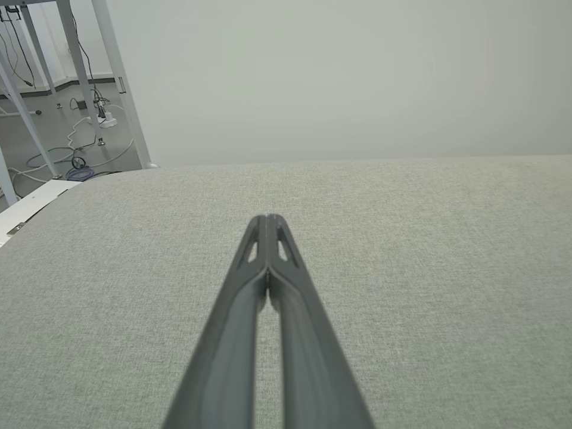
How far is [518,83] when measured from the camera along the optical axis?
0.63 m

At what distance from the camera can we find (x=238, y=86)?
61.5 centimetres

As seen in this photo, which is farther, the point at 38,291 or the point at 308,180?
the point at 308,180

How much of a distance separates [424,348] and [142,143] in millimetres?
719

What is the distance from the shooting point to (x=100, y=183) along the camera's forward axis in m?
0.44

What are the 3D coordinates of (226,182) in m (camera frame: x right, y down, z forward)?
(-0.086, -0.047, 0.411)

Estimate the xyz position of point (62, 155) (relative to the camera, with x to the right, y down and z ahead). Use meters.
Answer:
(-1.156, -0.305, 1.369)

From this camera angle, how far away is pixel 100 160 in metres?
1.34

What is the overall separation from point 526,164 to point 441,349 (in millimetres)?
388

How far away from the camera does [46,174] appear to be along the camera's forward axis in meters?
1.22

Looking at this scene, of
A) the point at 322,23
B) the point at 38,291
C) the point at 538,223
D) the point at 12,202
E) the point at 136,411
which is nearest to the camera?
the point at 136,411

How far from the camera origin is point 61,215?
0.36 metres

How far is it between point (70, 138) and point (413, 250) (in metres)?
1.92

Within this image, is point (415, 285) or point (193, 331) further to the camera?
point (415, 285)

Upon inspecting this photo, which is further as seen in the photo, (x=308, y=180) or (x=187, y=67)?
(x=187, y=67)

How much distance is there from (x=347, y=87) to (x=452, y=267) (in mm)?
474

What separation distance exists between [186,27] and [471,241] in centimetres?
59.8

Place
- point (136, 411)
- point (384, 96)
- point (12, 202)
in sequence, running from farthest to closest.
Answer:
point (12, 202) > point (384, 96) > point (136, 411)

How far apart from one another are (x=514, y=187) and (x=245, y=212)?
339 millimetres

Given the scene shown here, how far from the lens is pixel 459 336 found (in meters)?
0.23

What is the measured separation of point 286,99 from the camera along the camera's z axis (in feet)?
2.09

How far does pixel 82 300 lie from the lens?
0.25 m

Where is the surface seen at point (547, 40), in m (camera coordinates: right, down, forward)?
(0.515, -0.343, 0.582)
